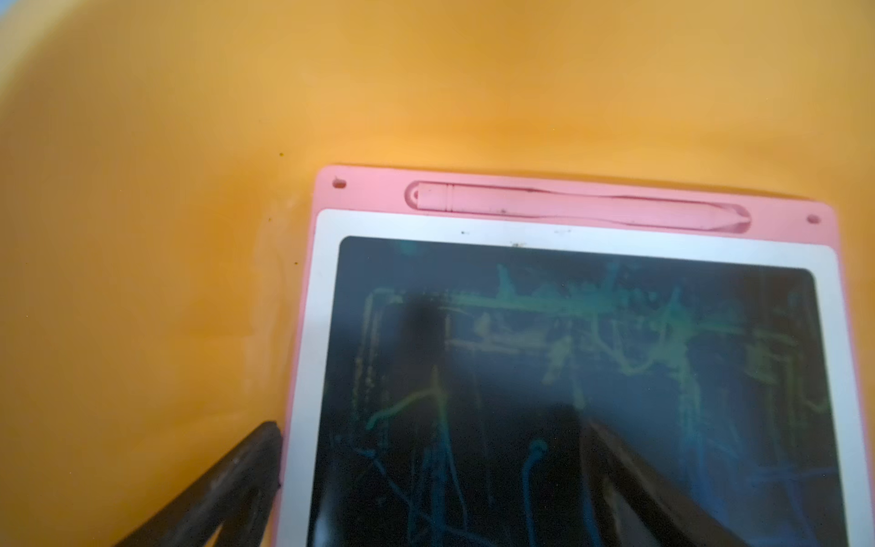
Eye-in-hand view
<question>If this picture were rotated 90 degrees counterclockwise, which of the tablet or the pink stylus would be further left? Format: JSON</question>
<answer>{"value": "the pink stylus"}</answer>
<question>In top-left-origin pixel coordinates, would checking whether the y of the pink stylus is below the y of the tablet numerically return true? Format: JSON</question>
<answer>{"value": "yes"}</answer>
